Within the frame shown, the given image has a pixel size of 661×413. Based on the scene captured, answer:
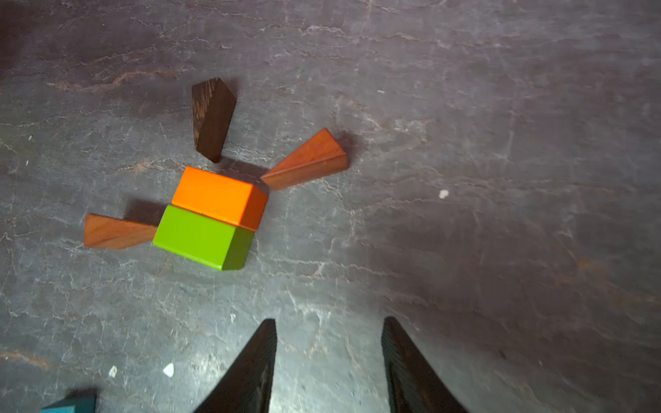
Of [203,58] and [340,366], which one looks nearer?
[340,366]

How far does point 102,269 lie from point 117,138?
123 mm

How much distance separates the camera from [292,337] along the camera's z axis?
168mm

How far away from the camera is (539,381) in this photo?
0.462 feet

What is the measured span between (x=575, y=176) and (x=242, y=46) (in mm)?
308

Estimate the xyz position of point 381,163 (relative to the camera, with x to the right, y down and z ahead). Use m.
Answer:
(0.045, -0.029, 0.189)

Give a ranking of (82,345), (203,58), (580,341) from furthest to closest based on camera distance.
(203,58) → (82,345) → (580,341)

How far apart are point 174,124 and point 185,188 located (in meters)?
0.09

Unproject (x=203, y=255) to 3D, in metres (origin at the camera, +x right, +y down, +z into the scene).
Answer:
(-0.086, 0.035, 0.162)

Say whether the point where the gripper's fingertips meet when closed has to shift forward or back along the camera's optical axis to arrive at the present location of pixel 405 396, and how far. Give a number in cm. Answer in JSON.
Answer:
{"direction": "back", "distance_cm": 2.2}

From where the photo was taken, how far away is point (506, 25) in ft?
0.66

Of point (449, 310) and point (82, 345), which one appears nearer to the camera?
point (449, 310)

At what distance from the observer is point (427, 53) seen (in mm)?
207

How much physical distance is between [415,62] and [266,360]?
0.23 metres

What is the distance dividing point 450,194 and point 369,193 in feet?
0.20

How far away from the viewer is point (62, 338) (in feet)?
0.64

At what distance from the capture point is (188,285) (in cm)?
18.8

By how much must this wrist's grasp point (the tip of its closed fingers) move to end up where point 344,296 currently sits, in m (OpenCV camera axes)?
(0.012, 0.014, 0.074)

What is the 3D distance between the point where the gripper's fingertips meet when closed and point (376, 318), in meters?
0.08

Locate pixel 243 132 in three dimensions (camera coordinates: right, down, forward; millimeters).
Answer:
(-77, -60, 216)

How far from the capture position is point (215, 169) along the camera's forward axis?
211 millimetres

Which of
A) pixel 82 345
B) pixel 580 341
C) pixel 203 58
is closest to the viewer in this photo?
pixel 580 341

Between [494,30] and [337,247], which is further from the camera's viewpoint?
[494,30]

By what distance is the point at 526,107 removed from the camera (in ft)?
0.60

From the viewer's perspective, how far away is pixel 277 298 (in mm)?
176

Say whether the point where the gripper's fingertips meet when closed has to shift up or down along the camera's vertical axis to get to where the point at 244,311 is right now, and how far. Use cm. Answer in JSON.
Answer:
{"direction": "down", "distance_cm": 2.7}

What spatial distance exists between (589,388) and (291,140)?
0.825ft
